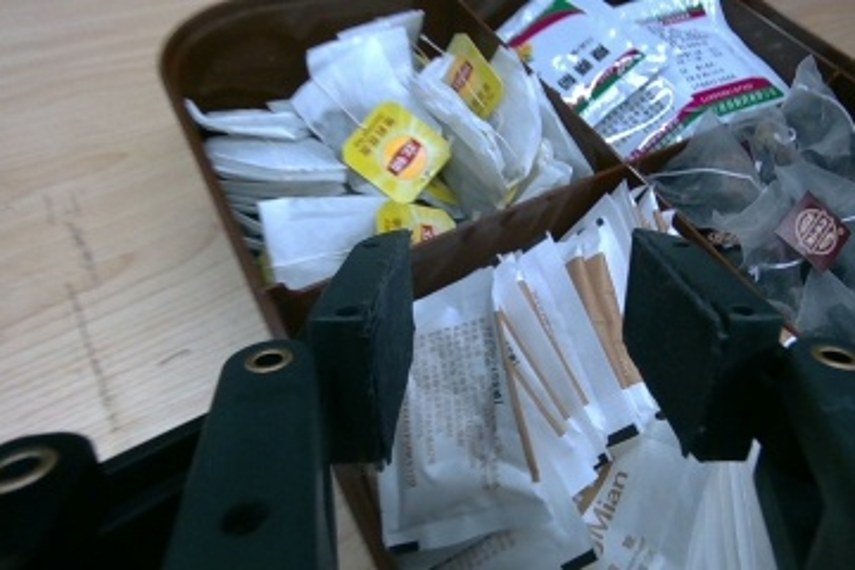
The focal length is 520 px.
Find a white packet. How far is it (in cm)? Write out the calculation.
Location: (461, 492)
Edge pixels: (415, 304), (468, 538)
Apparent size = √((468 − 415)² + (538 − 304)²) = 240 px
Real size ≈ 6.5 cm
Depth = focal length × real size / apparent size = 520 × 6.5 / 240 = 14.1 cm
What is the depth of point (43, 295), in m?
0.183
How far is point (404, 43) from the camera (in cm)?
20.5
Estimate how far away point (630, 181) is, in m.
0.179
